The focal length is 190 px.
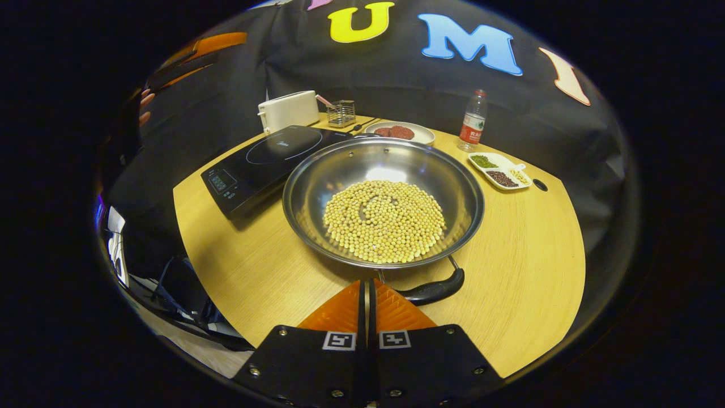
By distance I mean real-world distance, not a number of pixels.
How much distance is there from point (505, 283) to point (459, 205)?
0.152 meters

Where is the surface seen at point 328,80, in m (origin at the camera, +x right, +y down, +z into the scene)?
(-0.160, -0.661, 0.614)

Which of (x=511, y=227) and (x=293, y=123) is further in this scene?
(x=293, y=123)

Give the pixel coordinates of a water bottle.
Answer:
(473, 121)

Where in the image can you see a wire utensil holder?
(340, 112)

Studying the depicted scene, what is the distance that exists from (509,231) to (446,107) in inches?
20.40

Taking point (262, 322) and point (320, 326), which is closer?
point (320, 326)

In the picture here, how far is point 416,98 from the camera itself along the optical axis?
0.534 m

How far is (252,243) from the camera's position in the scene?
0.781 feet

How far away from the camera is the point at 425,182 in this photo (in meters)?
0.296

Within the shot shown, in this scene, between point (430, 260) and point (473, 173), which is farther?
point (473, 173)

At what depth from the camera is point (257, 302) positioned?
17.2 centimetres

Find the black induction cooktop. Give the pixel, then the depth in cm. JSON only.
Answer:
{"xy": [265, 161], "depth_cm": 32.1}

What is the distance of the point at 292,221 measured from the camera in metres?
0.180

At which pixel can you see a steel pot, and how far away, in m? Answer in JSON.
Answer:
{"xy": [461, 187], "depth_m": 0.242}

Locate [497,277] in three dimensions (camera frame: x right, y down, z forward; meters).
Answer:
(0.186, 0.110, 0.184)

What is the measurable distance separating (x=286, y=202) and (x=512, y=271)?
33.4 centimetres

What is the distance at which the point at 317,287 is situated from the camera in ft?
0.642

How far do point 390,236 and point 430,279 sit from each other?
0.278 feet

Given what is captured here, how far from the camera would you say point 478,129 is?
0.387 m

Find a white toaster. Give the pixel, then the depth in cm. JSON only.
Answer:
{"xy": [286, 109], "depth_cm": 46.5}

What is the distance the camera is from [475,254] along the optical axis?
217 mm
